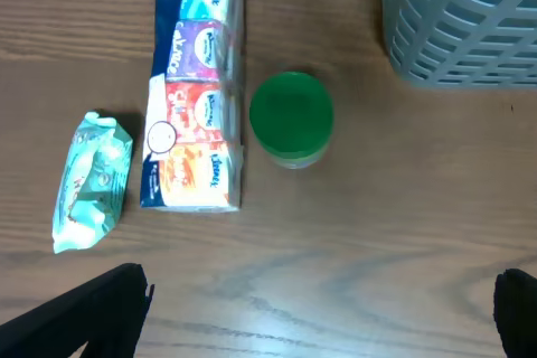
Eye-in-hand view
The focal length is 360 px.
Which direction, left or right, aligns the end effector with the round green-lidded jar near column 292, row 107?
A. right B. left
B

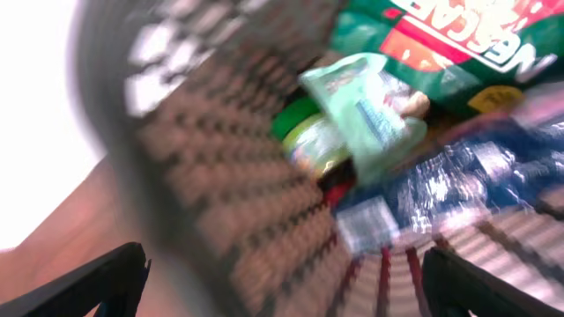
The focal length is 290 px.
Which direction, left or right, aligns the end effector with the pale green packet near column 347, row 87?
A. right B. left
A

